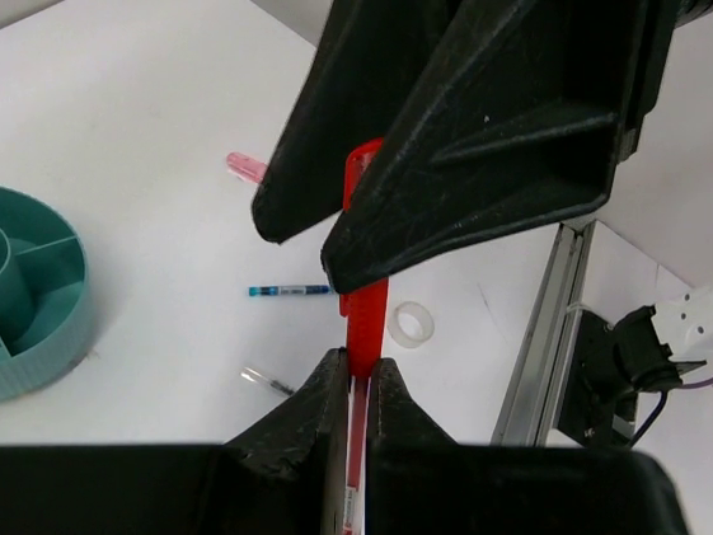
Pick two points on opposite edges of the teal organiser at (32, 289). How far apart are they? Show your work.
Physical span ≈ 14.4 cm
Edges: (34, 200), (34, 389)
Span in pixels = 389 - 200 = 189 px
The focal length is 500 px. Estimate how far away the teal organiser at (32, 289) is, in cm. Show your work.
Depth = focal length · physical span / span in pixels = 500 · 14.4 / 189 = 38.1 cm
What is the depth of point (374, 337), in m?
0.14
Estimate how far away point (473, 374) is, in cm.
58.7
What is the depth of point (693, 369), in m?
0.53
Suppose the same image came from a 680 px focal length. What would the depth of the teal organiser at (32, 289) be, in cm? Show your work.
Depth = focal length · physical span / span in pixels = 680 · 14.4 / 189 = 51.8 cm
